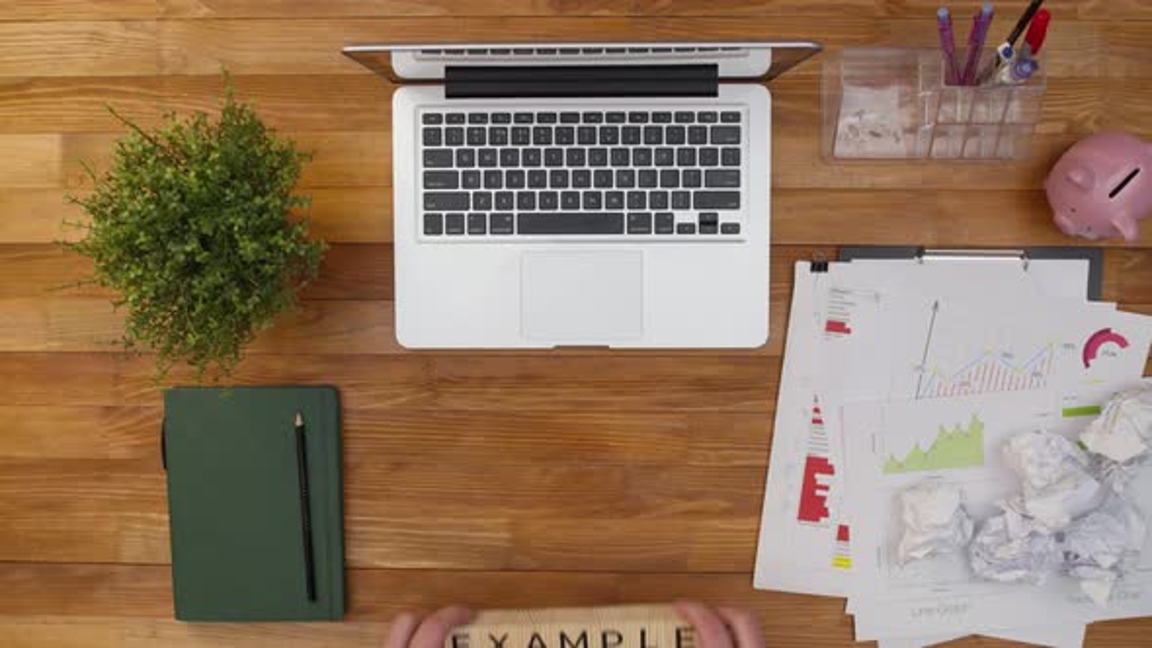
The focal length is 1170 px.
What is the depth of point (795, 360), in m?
1.061
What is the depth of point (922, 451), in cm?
106.5
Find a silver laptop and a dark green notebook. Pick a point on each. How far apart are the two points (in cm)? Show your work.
Silver laptop: pixel (582, 192), depth ≈ 99.5 cm
Dark green notebook: pixel (252, 502), depth ≈ 106.9 cm
Difference across the image ≈ 40.6 cm
Depth difference = 106.9 - 99.5 = 7.4 cm
Distance = sqrt(difference across the image^2 + depth difference^2) = sqrt(40.6^2 + 7.4^2) = 41.3 cm
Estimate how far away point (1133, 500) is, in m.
1.057
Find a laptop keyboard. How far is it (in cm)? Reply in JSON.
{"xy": [582, 174], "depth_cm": 99.3}
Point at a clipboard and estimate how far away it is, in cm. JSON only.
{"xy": [990, 256], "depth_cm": 104.9}
